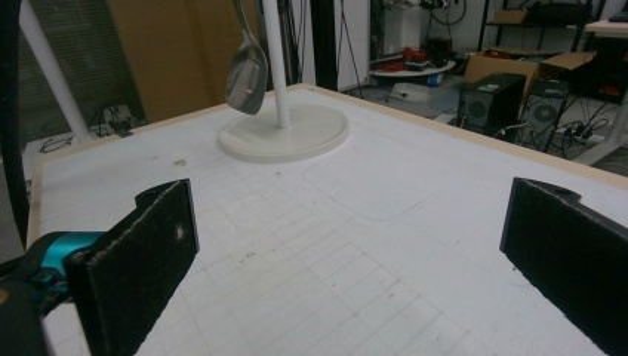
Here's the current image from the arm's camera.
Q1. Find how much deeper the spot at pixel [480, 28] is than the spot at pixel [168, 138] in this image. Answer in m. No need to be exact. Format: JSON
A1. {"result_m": 2.3}

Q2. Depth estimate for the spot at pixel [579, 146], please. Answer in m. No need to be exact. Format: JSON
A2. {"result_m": 1.7}

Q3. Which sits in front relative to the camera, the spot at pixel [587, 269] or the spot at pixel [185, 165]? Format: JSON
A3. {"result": "spot at pixel [587, 269]"}

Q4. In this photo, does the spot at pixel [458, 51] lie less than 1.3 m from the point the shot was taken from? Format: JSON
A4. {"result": false}

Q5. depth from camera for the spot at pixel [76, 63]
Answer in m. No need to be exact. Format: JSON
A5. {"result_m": 2.0}

